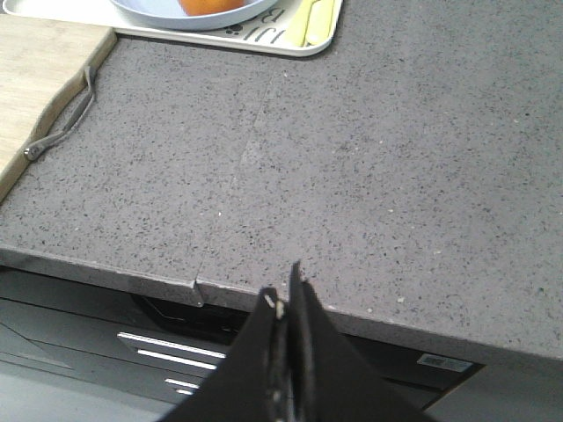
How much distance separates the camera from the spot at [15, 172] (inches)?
13.9in.
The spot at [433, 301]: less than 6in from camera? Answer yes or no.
No.
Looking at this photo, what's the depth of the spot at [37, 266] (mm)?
328mm.
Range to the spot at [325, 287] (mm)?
299mm.
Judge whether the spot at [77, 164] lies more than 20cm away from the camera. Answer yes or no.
Yes.
